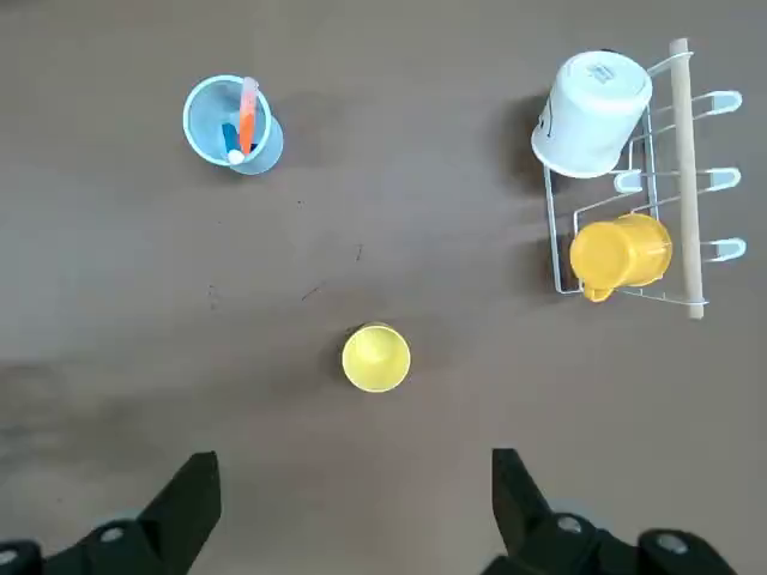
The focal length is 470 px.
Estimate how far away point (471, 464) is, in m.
0.618
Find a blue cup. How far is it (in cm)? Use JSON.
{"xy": [211, 107], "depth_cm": 49.7}
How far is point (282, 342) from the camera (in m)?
0.596
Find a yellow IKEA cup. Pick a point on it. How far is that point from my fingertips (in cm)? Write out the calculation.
Where the fingertips would meet: pixel (359, 452), depth ≈ 15.6 cm
Yellow IKEA cup: pixel (621, 252), depth ≈ 42.9 cm
Forward = object depth − fingertip depth = 42.9 − 15.6 = 27.3 cm
Right of the fingertips ≈ 22.8 cm
Down from the fingertips ≈ -9.0 cm
Total distance = √(forward² + right² + down²) = √(27.3² + 22.8² + (-9.0)²) = 36.7 cm
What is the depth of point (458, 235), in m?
0.583
